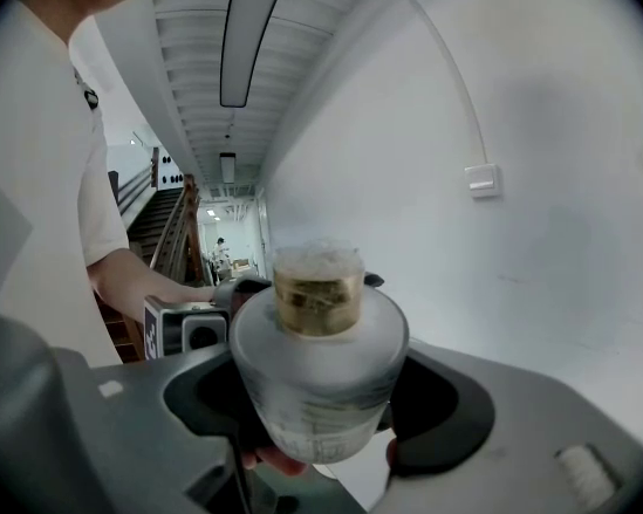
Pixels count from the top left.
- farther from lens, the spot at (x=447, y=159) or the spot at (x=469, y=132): the spot at (x=447, y=159)
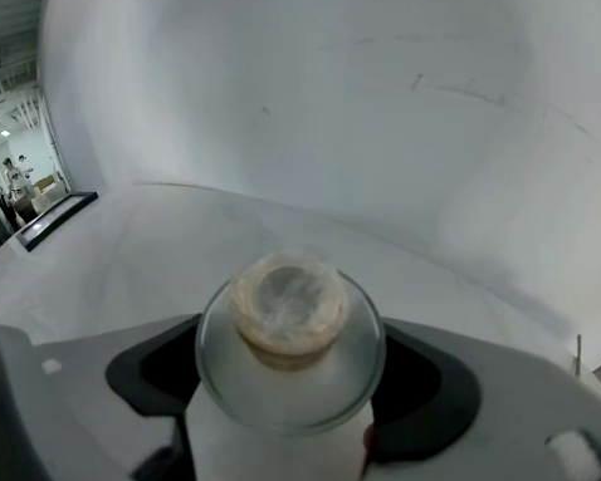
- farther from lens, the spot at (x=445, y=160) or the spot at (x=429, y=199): the spot at (x=429, y=199)
